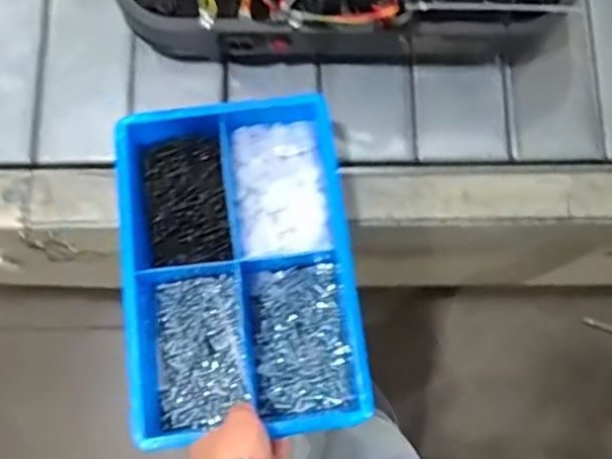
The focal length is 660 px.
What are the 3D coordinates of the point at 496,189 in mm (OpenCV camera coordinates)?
(198, -41, 679)

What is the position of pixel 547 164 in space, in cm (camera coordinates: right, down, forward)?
(25.1, -6.8, 68.0)

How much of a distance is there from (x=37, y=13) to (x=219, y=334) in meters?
0.41

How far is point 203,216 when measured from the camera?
64.4 centimetres

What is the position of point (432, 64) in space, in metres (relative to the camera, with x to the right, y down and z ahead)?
(0.136, -0.178, 0.703)

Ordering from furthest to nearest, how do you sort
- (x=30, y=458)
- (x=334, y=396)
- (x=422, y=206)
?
(x=30, y=458) > (x=422, y=206) > (x=334, y=396)

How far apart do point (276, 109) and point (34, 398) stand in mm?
921

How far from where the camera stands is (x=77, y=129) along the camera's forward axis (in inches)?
27.64

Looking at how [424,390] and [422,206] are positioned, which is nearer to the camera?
[422,206]

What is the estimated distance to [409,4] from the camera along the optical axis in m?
0.62

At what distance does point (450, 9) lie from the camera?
2.040 ft

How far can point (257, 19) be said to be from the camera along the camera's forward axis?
65.8 centimetres

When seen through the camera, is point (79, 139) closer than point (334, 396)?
No

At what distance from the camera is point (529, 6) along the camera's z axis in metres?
0.62

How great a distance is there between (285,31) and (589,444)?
1.32 metres

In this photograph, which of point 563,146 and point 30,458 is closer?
point 563,146

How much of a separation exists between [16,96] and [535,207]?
563mm

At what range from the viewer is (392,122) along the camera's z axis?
0.70 metres

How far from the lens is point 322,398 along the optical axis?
0.61 meters

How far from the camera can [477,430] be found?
128.6 centimetres

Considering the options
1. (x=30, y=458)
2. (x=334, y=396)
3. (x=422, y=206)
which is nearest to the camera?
(x=334, y=396)

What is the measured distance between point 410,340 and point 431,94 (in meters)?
0.76

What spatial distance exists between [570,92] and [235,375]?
459mm
